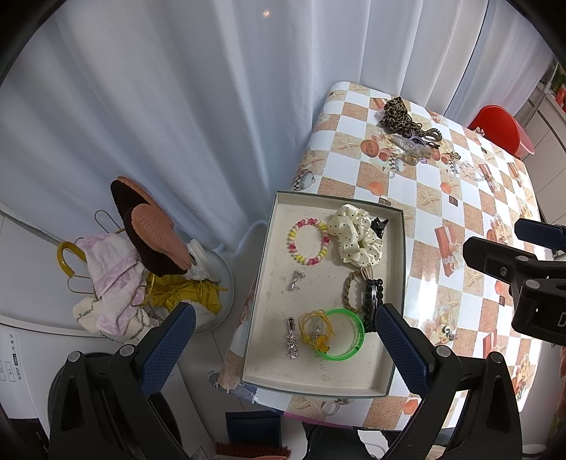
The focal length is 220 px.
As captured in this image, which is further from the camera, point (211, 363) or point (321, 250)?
point (211, 363)

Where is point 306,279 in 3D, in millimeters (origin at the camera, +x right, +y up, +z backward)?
(32, -56, -321)

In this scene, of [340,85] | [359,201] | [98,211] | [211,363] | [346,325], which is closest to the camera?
[346,325]

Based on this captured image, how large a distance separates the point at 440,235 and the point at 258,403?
0.427 m

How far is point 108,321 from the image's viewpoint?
0.321 m

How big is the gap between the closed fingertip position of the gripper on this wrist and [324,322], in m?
0.173

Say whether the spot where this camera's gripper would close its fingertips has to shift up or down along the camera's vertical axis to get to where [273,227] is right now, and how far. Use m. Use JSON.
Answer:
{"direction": "up", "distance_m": 0.058}

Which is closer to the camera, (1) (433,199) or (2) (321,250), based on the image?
(2) (321,250)

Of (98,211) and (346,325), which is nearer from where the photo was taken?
(346,325)

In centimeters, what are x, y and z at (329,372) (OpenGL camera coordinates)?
(6.5, -19.0, -27.5)

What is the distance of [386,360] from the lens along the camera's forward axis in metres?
0.270

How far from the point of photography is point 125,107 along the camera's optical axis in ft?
0.790

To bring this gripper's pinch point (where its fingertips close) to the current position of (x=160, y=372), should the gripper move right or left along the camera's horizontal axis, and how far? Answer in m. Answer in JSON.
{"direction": "left", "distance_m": 0.050}

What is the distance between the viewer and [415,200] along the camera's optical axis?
36.2 cm

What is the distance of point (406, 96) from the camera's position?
0.477m

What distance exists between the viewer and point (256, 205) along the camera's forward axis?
794 millimetres

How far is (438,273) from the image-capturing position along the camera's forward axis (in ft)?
1.028

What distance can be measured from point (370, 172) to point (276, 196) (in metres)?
0.196

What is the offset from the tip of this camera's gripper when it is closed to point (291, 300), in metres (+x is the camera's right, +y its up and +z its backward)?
(0.010, -0.052, -0.181)

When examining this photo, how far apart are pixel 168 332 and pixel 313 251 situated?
27.3 cm

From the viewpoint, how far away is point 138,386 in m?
0.046

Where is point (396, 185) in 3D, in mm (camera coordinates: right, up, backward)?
(214, 109, -374)

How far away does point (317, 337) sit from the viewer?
0.280 meters

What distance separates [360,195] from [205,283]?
694 millimetres

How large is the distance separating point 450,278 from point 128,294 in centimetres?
66.4

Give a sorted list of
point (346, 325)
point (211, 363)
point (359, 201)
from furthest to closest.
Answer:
point (211, 363), point (359, 201), point (346, 325)

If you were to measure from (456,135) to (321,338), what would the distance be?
0.636 metres
